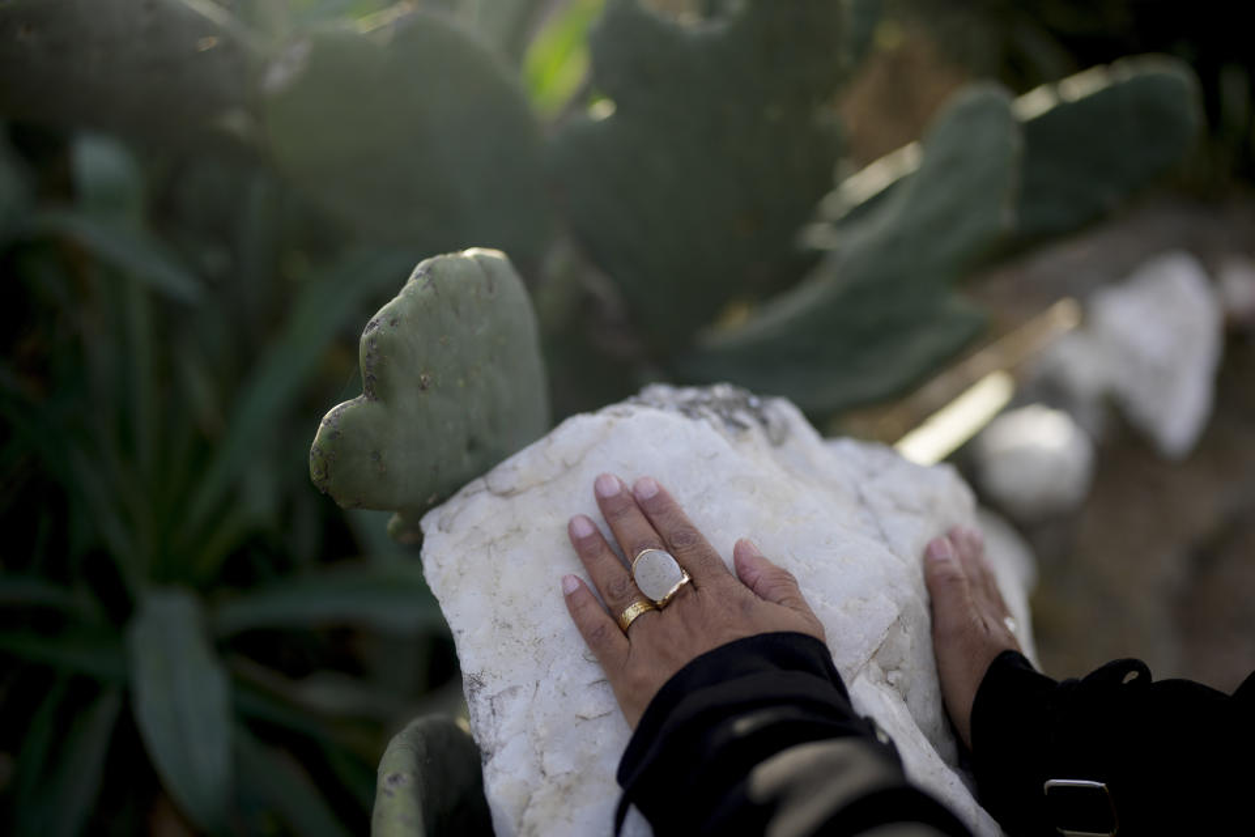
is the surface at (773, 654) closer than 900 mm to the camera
Yes.
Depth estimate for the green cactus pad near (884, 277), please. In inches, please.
32.7 in.
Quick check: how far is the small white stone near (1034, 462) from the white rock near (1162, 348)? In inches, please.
17.8 in.
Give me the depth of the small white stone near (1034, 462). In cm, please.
115.1 cm.
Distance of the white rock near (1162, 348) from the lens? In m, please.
1.482 m.
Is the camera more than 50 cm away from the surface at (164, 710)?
Yes.
